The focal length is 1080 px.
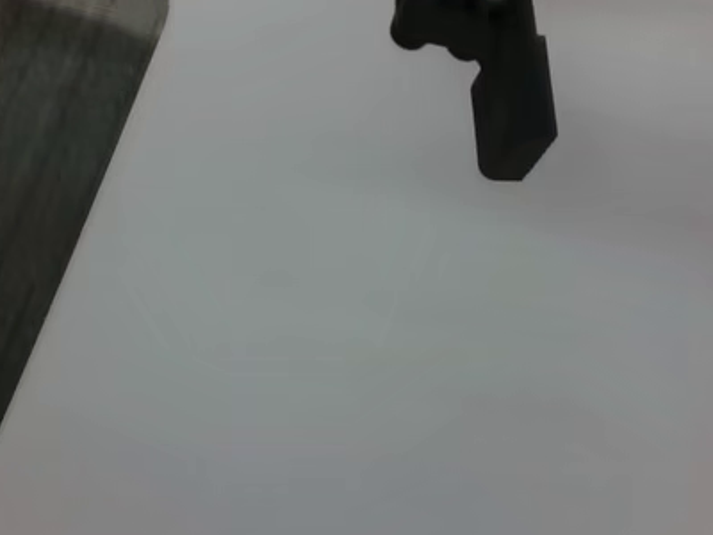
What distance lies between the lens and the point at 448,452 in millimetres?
267

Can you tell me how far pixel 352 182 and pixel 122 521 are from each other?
113 mm

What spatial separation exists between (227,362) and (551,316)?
3.42 inches

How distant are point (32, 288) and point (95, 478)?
87.2 cm

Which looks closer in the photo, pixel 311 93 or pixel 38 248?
pixel 311 93

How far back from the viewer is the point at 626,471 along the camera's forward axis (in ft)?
0.87

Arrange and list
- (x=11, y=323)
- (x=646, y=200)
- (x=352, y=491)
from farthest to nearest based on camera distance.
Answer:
(x=11, y=323) > (x=646, y=200) > (x=352, y=491)

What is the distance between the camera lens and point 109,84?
1214mm

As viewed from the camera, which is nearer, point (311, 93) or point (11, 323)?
point (311, 93)

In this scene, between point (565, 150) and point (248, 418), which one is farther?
point (565, 150)

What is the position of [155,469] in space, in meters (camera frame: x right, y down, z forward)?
(-0.049, 0.050, 0.263)

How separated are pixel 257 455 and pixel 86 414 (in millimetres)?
44

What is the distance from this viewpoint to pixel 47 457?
26.4 centimetres

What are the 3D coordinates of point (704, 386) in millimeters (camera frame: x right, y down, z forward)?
(90, 31, 278)

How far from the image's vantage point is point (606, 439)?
0.27 m

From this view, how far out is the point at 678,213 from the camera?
1.002ft

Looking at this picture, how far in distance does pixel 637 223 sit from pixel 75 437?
0.16 metres

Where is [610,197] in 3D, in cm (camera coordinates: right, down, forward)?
(7.2, -2.0, 30.8)

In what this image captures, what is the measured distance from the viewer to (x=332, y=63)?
0.33m

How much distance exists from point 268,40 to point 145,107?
0.145ft

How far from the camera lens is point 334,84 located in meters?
0.33

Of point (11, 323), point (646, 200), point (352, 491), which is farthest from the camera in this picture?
point (11, 323)

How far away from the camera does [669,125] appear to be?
0.32 m
